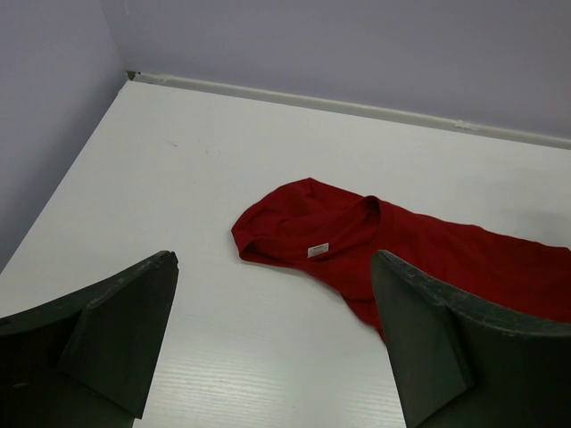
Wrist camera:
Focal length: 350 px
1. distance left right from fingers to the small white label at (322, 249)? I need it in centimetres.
4.7 cm to the right
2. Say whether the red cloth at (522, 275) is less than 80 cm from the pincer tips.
yes
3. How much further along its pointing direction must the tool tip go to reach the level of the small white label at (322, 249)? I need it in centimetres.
15.1 cm
